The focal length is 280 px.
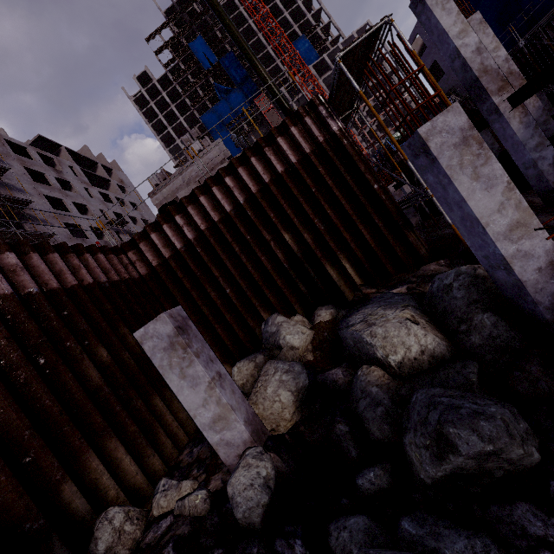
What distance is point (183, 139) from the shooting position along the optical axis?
465 inches

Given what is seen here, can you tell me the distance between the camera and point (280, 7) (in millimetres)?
68125

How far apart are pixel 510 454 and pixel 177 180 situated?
12.8 metres

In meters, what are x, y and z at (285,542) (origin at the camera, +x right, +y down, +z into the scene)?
(0.10, 3.11, 3.25)

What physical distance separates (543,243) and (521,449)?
265 cm

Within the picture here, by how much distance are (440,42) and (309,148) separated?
5212mm

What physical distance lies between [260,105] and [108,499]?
73205mm

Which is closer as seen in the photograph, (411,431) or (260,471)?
(411,431)

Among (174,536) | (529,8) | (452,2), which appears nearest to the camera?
(174,536)

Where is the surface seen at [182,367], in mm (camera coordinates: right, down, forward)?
(-1444, 1378, 4219)

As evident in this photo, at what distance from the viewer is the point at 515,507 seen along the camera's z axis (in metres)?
2.77

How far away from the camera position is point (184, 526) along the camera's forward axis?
3.68 m

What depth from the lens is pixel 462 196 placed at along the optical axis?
3.72m

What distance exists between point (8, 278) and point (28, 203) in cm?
3099

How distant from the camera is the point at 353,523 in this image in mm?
3186

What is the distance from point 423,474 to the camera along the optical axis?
10.5 feet

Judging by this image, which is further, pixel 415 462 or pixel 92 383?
pixel 92 383

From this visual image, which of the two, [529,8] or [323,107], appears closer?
[323,107]

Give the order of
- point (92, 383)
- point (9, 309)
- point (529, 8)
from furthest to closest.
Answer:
1. point (529, 8)
2. point (92, 383)
3. point (9, 309)

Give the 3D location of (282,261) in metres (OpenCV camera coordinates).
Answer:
(0.18, -0.47, 8.64)

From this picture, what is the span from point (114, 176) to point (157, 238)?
191ft

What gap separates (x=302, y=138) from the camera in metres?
8.34

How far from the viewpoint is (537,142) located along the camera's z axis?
8.12 m
